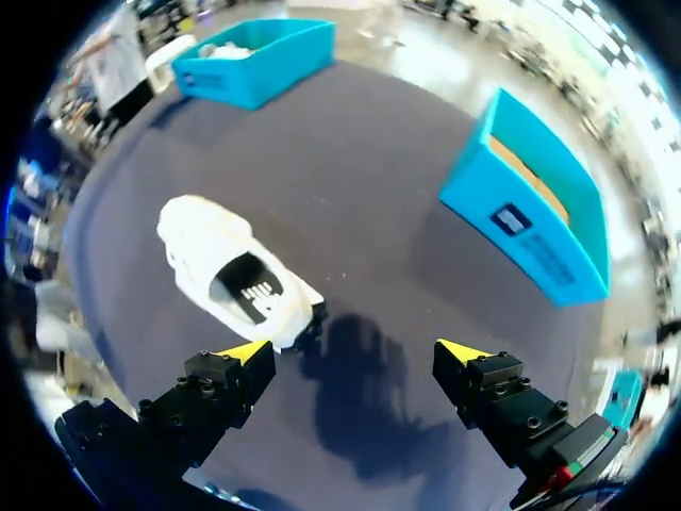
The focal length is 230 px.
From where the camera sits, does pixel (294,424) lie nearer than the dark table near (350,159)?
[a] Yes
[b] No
a
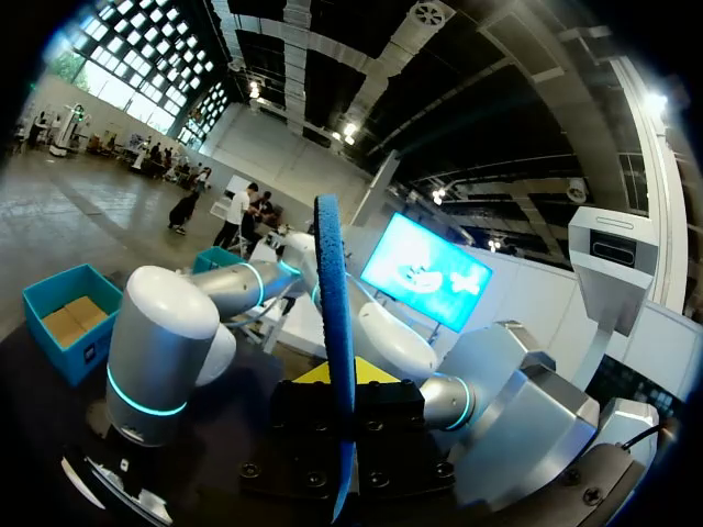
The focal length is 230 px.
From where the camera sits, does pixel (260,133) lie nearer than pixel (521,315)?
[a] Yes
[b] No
b
